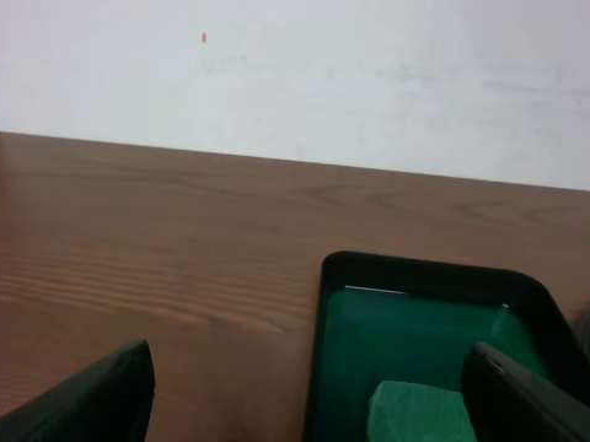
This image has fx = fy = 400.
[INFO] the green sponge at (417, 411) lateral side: right
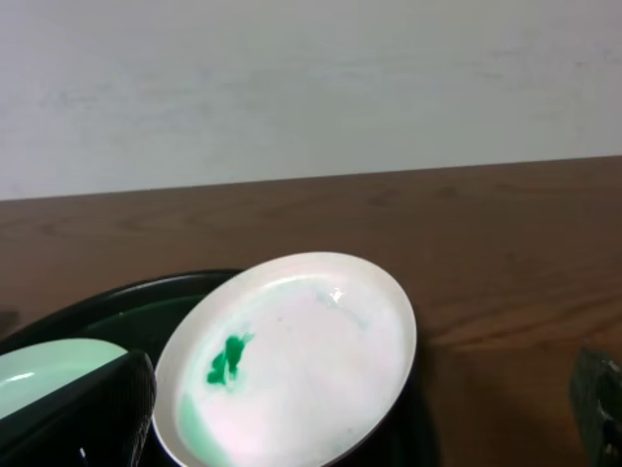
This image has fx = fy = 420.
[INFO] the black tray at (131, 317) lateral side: left
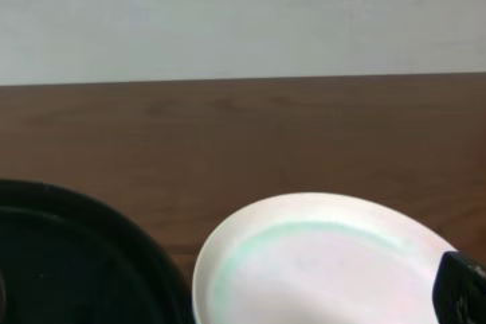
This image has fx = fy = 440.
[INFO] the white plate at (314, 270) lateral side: right
